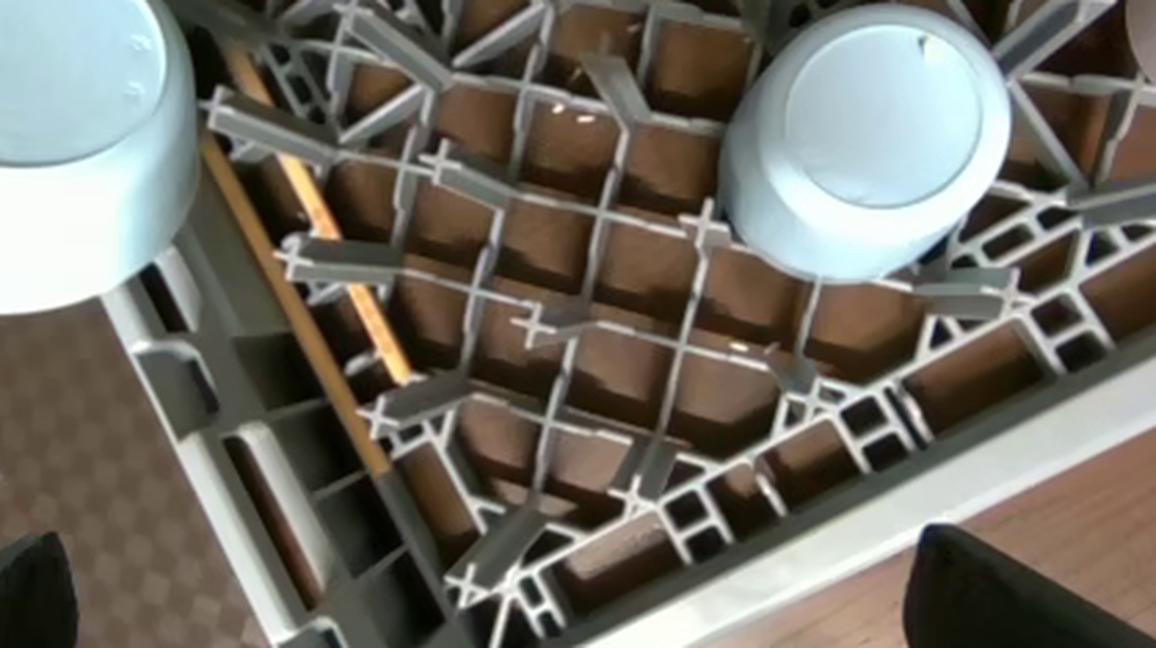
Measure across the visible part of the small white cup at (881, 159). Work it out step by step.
True size: about 5.7 cm
Edge pixels: (777, 55), (949, 227)
Size in the image = sqrt((949 - 777)^2 + (227 - 55)^2) = 243 px
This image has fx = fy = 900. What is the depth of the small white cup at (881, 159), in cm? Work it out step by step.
Depth = focal length * true size / size in the image = 900 * 5.7 / 243 = 21.1 cm
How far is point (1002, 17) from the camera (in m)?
0.283
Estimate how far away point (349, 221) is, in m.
0.353
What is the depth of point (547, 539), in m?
0.326
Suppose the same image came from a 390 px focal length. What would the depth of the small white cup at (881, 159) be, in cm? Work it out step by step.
Depth = focal length * true size / size in the image = 390 * 5.7 / 243 = 9.1 cm
